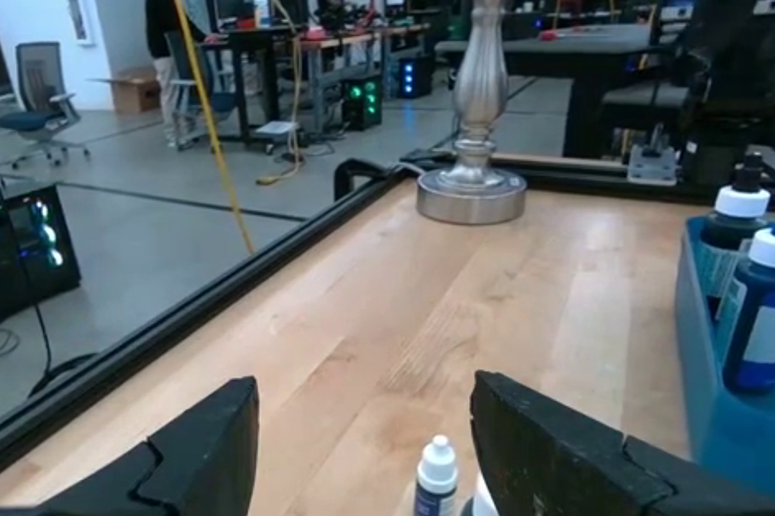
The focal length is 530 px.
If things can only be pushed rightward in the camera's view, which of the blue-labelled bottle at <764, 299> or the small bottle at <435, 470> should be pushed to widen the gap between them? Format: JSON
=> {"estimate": "the blue-labelled bottle"}
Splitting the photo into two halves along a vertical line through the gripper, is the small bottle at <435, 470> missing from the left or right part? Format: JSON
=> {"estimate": "left"}
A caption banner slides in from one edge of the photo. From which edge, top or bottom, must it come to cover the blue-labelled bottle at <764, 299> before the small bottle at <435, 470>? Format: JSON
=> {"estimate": "top"}
